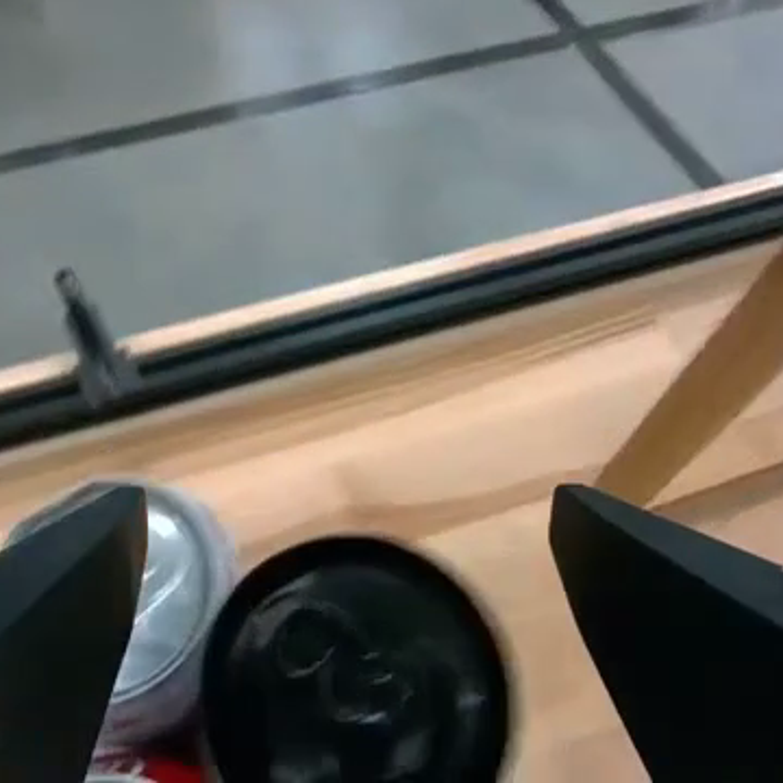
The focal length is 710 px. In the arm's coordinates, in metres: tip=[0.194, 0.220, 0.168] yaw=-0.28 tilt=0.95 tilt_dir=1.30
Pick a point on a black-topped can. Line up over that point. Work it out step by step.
Black-topped can: at (349, 666)
Going straight down, the gripper lands at: (345, 600)
Error right in the image ≈ -0.001 m
Error up in the image ≈ -0.013 m
Image right, in the arm's axes = (cos(yaw), sin(yaw)) = (cos(-0.28), sin(-0.28)) = (0.961, -0.276)
Image up, in the arm's axes = (-sin(yaw), cos(yaw)) = (0.276, 0.961)
Move = error right × image right + error up × image up = -0.001 × (0.961, -0.276) + (-0.013) × (0.276, 0.961) = (-0.005, -0.012) m
Goal = tip + move = (0.194, 0.220) + (-0.005, -0.012) = (0.189, 0.208) m
Distance to move = √((-0.005)² + (-0.012)²) = 0.013 m
Already lined up (within 0.02 m)? 0.013 < 0.02, so yes
